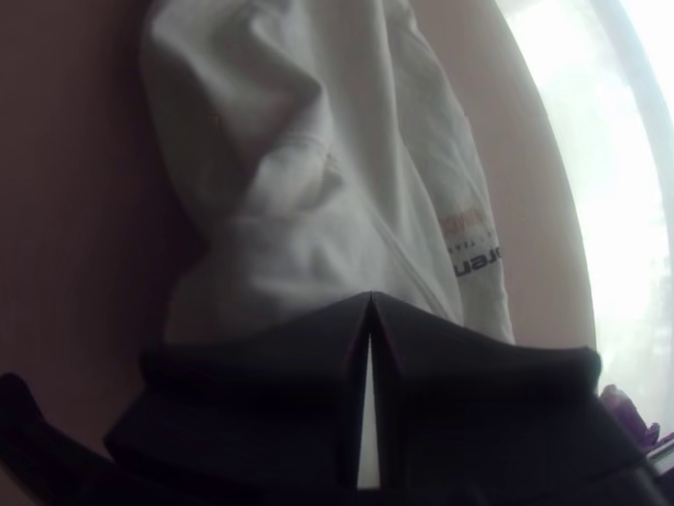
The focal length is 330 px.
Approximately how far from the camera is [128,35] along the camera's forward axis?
0.119 metres

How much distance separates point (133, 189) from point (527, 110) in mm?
394

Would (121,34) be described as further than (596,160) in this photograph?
No

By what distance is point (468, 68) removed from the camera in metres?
0.261

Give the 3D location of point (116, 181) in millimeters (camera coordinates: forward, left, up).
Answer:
(121, 99, 28)

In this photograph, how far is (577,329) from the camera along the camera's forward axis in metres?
0.334

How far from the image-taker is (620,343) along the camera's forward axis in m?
0.455

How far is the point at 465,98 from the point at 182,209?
243 mm

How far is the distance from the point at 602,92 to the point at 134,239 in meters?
0.633

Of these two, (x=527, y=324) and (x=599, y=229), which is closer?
(x=527, y=324)

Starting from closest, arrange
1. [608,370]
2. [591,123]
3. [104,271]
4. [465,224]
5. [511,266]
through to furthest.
[104,271] < [465,224] < [511,266] < [591,123] < [608,370]

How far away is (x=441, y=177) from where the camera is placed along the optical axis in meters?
0.159

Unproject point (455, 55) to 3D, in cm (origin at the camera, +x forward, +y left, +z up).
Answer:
(25.1, -10.7, 18.2)

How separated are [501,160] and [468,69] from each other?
0.308ft

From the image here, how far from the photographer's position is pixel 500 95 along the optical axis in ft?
0.936

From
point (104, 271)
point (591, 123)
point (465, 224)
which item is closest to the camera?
point (104, 271)

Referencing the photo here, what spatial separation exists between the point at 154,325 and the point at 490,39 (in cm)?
41.7

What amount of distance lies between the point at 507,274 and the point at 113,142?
0.288 meters

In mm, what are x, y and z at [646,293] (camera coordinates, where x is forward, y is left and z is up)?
(401, -554, -99)

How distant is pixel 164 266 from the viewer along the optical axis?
13.1 cm

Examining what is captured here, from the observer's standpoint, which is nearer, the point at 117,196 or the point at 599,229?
the point at 117,196

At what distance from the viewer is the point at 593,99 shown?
0.384 metres

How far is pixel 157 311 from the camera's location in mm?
128
